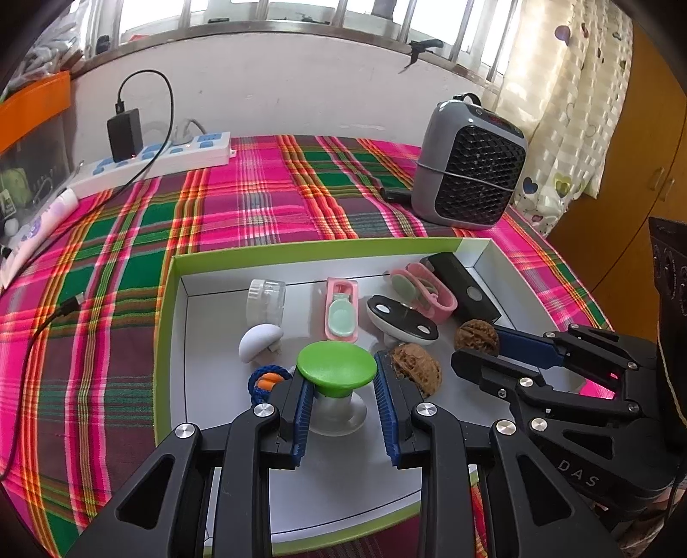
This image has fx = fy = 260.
Tell me how far into the scene the spot at pixel (204, 399) sits, measured from the camera. I need it in inches. -> 4.5
Depth of the spot at pixel (360, 385) from the viewer, in inches? -> 3.9
What's the distance to the spot at pixel (478, 186) from the camera position, in inches? -> 8.5
At what distance from the camera does the spot at pixel (240, 323) appear, in inches? -> 5.8
If I drew a straight line from the spot at pixel (478, 186) to the spot at pixel (240, 323), how long would it be, in inches? -> 9.3
Tell me the distance from the viewpoint to the spot at pixel (401, 117). I need it in inches. -> 18.6
